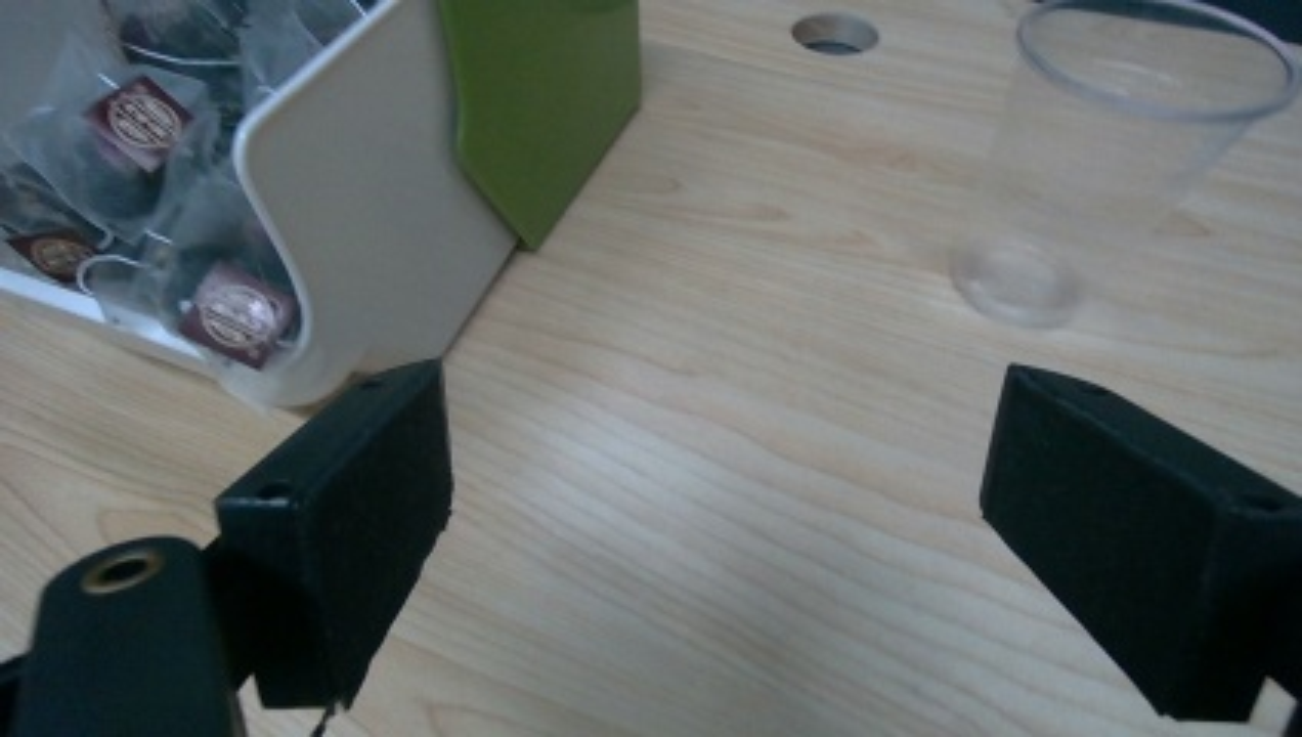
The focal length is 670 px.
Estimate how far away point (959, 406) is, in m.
0.226
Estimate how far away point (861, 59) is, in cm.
36.6
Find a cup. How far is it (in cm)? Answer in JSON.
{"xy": [1149, 78], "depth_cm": 20.5}
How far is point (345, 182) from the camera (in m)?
0.169
